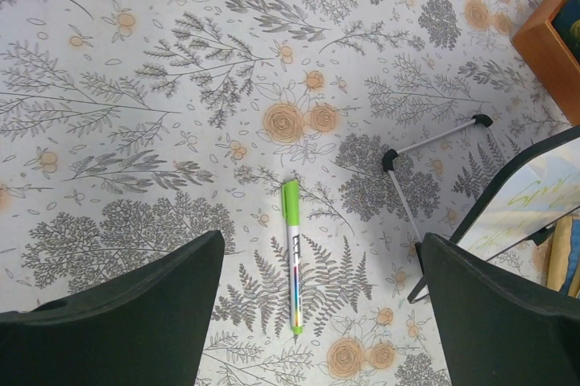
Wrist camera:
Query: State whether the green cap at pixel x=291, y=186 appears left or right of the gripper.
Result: left
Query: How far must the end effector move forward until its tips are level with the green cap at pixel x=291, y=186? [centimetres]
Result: around 13.2 cm
